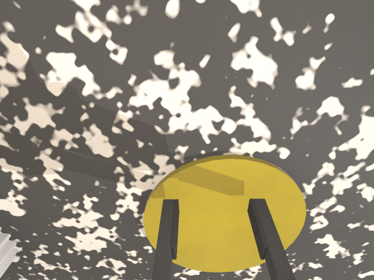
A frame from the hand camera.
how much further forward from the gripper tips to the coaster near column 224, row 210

Around 0.007 m

